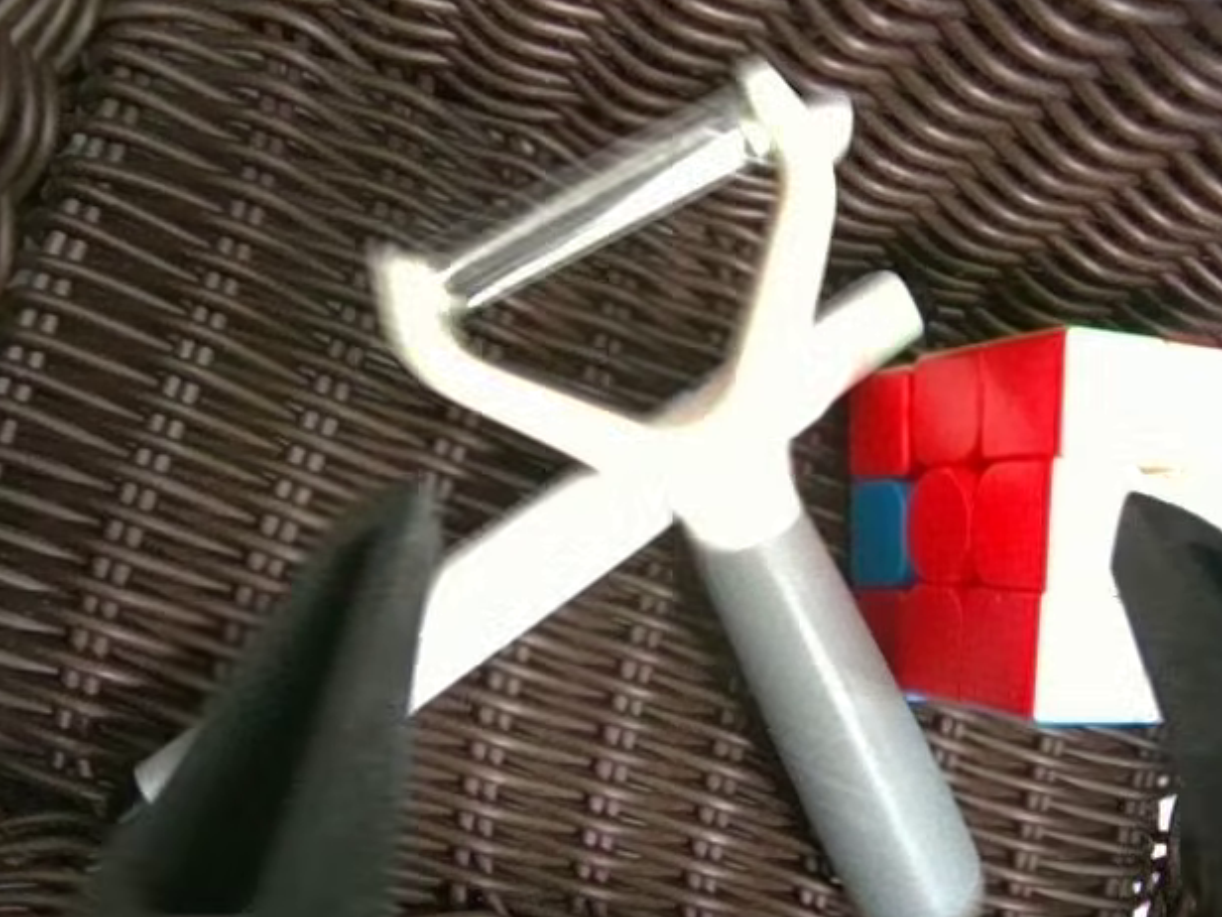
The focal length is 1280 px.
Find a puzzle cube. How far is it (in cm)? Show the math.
Position in the image: (1030, 427)
Opposite edges: (1094, 330), (1094, 721)
Span in pixels = 721 - 330 = 391 px
True span ≈ 5.6 cm
Depth = focal length · true span / span in pixels = 1280 · 5.6 / 391 = 18.3 cm
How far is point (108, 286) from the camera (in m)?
0.19
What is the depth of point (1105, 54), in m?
0.17
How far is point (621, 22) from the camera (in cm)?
18.9
